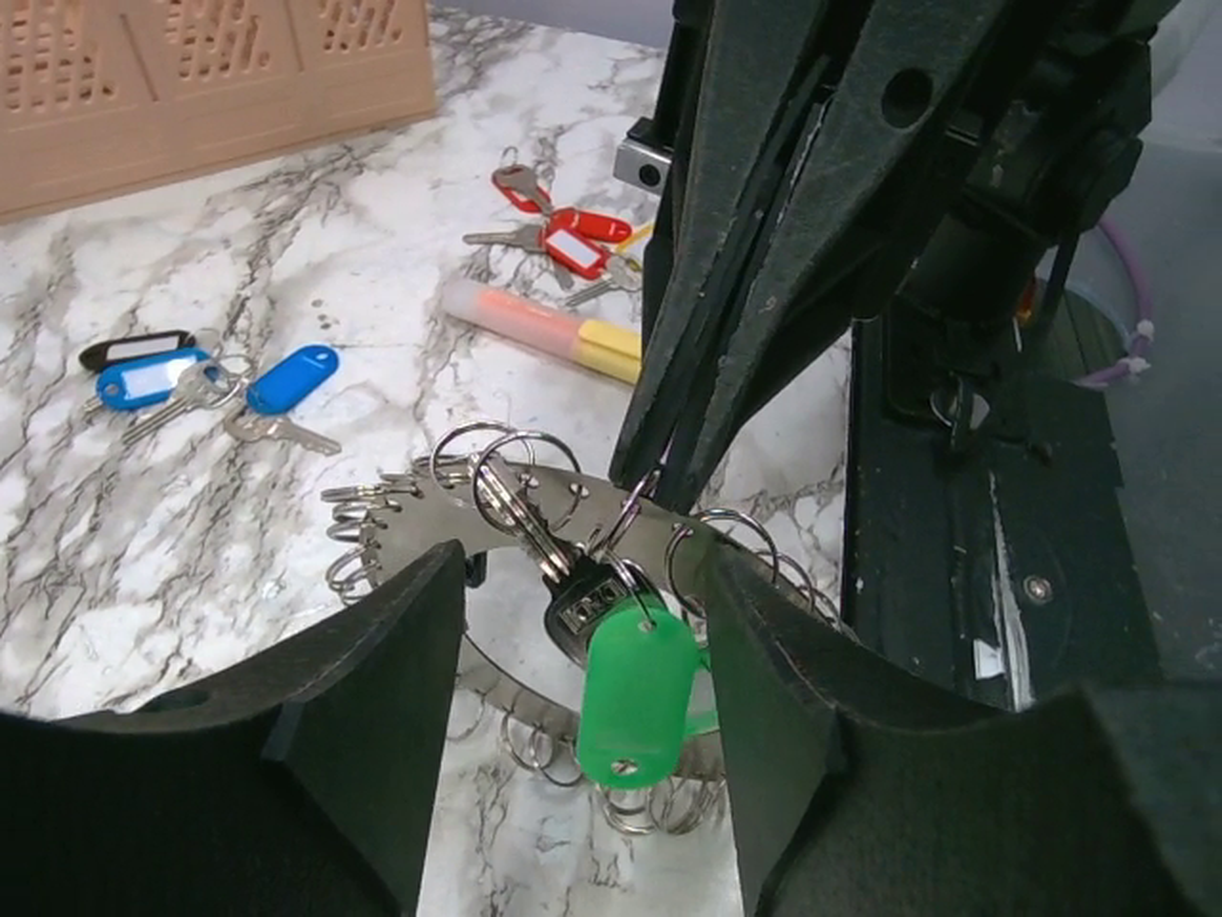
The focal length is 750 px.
Operator: Left or right: which way does the key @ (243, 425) travel to reach the green tag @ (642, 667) in this shot?
Robot: right
Operator: In terms of width, is the green tag larger than 0.05 metres? Answer yes or no.
Robot: no
Operator: The green tag doesn't move, so does the key have to travel farther from the camera or closer to the camera to get to it?
Robot: closer
Operator: In the wrist camera image, which vertical direction is the key from the green tag? Reply with down or up.
Robot: up
